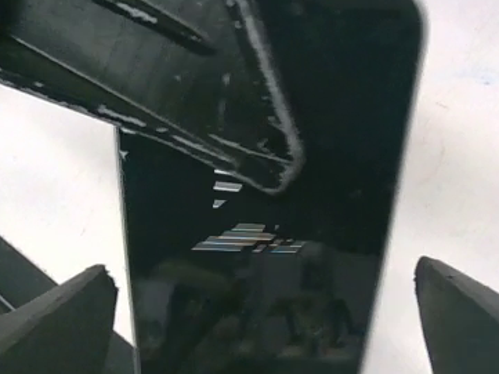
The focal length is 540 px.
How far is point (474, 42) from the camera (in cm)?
41.1
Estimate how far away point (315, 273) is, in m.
0.15
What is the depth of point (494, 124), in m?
0.38
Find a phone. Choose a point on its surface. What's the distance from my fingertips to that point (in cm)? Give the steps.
Where the fingertips would meet: pixel (264, 274), depth ≈ 14.9 cm
Phone: pixel (255, 284), depth ≈ 15.2 cm
Forward = object depth - fingertip depth = 15.2 - 14.9 = 0.3 cm
Right of the fingertips ≈ -0.3 cm
Down from the fingertips ≈ 0.3 cm
Distance = √(forward² + right² + down²) = √(0.3² + (-0.3)² + 0.3²) = 0.5 cm
